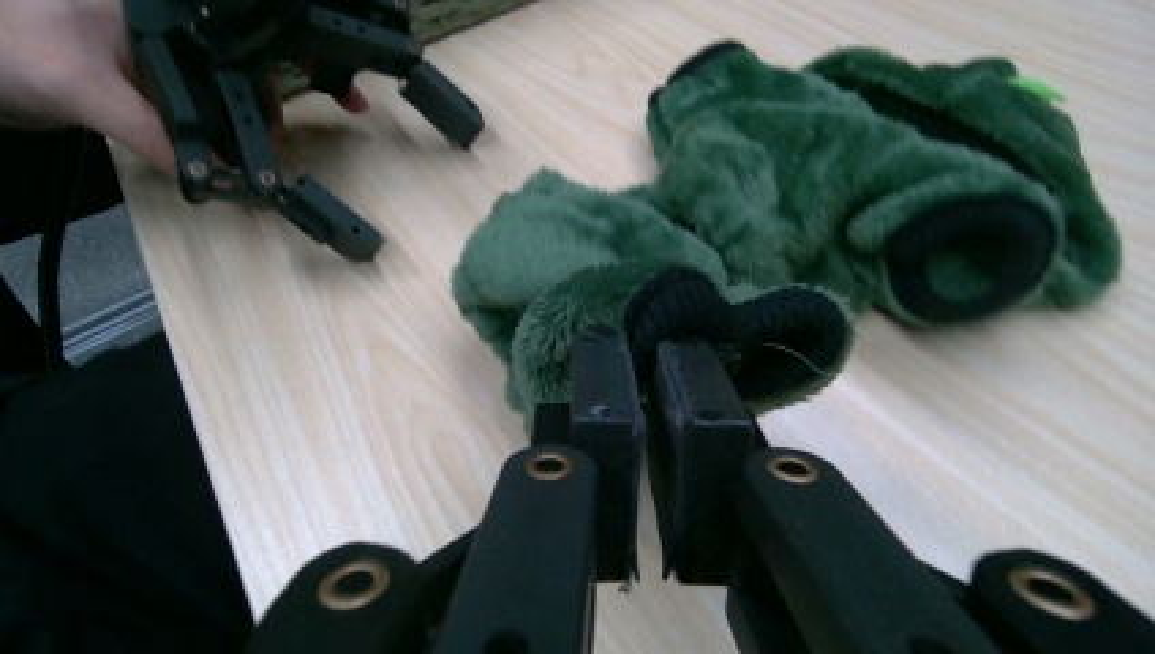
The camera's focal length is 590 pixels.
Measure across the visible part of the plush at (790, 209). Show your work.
Actual span ≈ 22.8 cm
Edges: (469, 319), (1065, 117)
Span in the image = √((1065 - 469)² + (319 - 117)²) = 629 px
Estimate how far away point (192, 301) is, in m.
0.257
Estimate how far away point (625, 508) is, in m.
0.074
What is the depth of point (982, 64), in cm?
23.9
